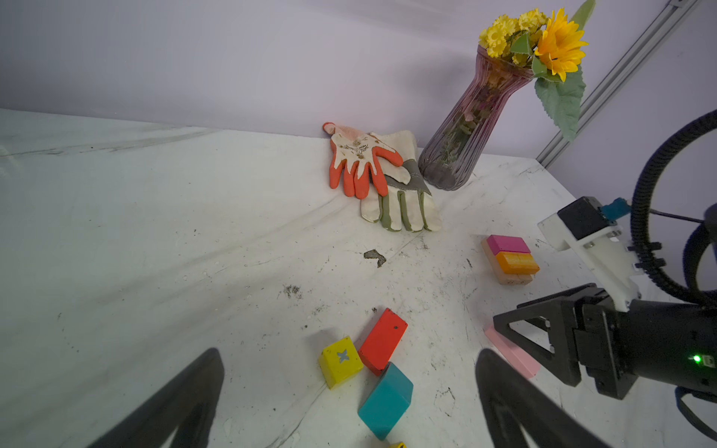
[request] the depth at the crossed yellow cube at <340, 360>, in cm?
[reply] 22.9 cm.
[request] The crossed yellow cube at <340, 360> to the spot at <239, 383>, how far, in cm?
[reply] 9.2 cm.
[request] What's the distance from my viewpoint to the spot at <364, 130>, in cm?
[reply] 55.3 cm.
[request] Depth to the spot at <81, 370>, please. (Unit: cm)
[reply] 20.6 cm.
